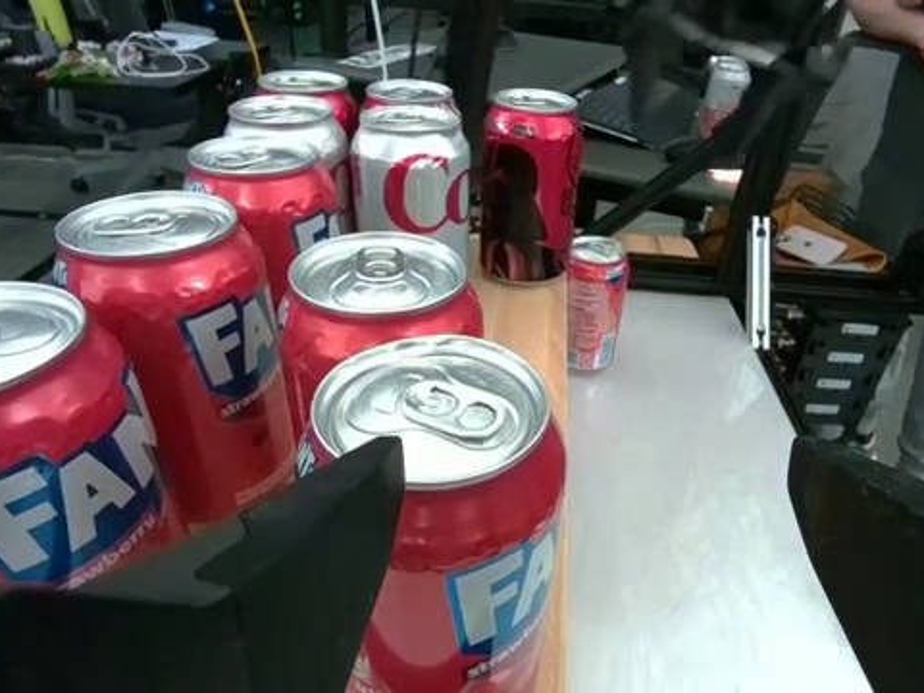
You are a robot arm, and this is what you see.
[request] how wide is the red can near [532, 135], more than 2.6 cm? (yes/no)
[reply] Yes
[request] For my depth test, please say which of the Coca-Cola can near [410, 147] and the red canned beverage near [39, 497] is the farther object.
[reply] The Coca-Cola can
[request] What is the length of the red can near [532, 135] at its widest or tallest, whichever is longer?
[reply] Around 12.7 cm
